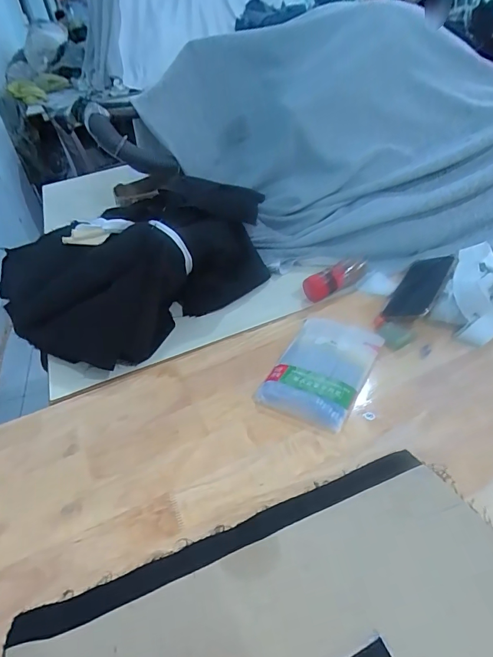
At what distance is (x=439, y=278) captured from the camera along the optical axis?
0.604m

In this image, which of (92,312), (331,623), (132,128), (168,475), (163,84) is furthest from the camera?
(132,128)

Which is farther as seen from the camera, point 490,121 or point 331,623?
point 490,121

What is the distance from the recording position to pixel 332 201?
2.498ft

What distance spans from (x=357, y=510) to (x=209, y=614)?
0.153 m

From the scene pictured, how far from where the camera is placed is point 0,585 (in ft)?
1.273

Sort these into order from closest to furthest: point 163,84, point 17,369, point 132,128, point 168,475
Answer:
point 168,475 → point 163,84 → point 132,128 → point 17,369

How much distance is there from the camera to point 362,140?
28.62 inches

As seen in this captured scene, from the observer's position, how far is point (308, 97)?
2.319 ft

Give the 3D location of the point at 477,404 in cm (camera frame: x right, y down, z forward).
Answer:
(26.3, 8.6, 47.5)

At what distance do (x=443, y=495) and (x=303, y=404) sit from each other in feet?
0.562

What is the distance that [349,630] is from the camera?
31.3 cm

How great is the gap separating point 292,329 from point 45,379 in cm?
144.8

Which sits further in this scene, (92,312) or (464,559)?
(92,312)

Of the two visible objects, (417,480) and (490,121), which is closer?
(417,480)

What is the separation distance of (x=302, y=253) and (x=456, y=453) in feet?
1.455

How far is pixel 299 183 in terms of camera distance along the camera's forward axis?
2.582 feet

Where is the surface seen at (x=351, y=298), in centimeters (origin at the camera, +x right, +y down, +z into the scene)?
(16.9, -4.9, 67.2)

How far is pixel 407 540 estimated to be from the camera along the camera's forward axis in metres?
0.354

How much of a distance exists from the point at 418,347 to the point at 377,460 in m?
0.198

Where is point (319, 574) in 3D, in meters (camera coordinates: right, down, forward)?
(0.061, 0.204, 0.345)

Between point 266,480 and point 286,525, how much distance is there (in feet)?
0.199

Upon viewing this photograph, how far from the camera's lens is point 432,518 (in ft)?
1.200
